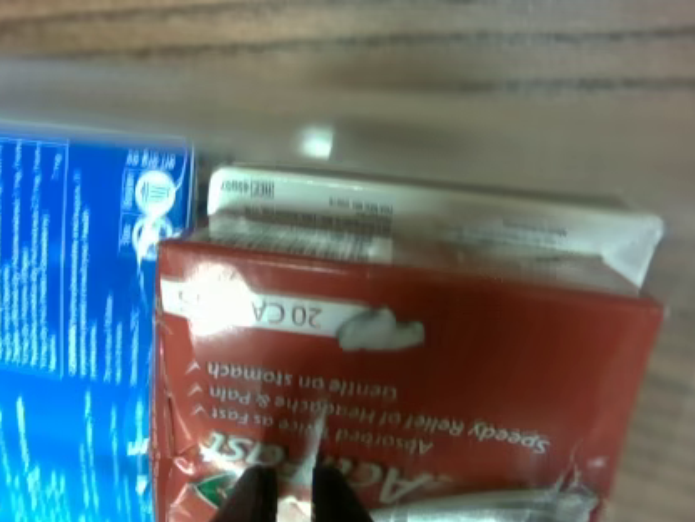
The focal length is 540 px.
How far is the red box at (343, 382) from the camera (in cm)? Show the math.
Actual span: about 7.7 cm
Edges: (158, 365), (632, 409)
Span in pixels = sqrt((632 - 158)^2 + (409 - 365)^2) = 476 px
Depth = focal length * actual span / span in pixels = 540 * 7.7 / 476 = 8.7 cm
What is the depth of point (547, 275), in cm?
8.6
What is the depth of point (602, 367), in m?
0.082
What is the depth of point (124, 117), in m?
0.146
